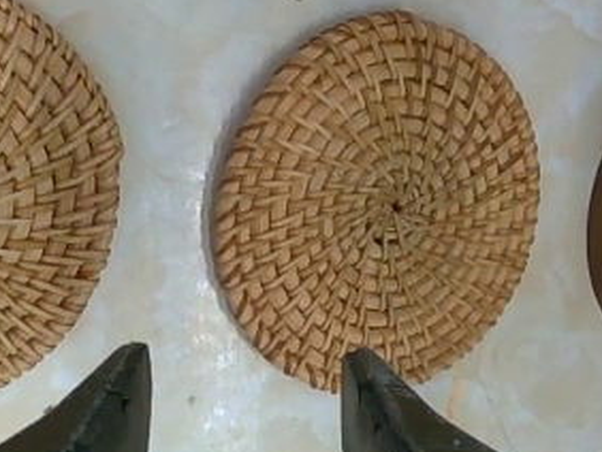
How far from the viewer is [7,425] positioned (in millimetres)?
199

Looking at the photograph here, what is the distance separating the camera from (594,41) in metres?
0.271

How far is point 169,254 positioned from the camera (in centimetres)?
21.3

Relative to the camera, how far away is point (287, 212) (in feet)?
0.731

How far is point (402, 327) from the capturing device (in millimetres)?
247

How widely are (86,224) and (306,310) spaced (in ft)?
0.218

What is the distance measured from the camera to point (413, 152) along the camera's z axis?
238 mm

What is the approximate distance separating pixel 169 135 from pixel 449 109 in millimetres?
82

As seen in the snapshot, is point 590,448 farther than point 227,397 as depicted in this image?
Yes

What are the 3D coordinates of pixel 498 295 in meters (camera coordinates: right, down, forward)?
(0.061, 0.022, 0.262)

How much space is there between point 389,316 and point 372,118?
5.7 centimetres

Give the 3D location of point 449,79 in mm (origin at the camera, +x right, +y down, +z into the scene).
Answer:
(41, -41, 239)

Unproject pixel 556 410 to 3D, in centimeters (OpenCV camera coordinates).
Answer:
(8.8, 6.4, 29.1)

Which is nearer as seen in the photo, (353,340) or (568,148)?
(353,340)

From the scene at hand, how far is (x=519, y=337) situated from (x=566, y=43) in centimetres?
9.4

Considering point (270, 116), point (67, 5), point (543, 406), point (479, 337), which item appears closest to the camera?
point (67, 5)

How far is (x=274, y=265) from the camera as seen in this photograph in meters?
0.222

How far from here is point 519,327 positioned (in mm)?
277

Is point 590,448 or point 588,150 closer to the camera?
point 588,150

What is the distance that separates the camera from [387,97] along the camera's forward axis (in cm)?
23.1

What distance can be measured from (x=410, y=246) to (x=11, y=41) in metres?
0.123

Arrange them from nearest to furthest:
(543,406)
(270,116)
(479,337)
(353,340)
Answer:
(270,116) < (353,340) < (479,337) < (543,406)

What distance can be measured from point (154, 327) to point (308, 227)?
0.049 metres
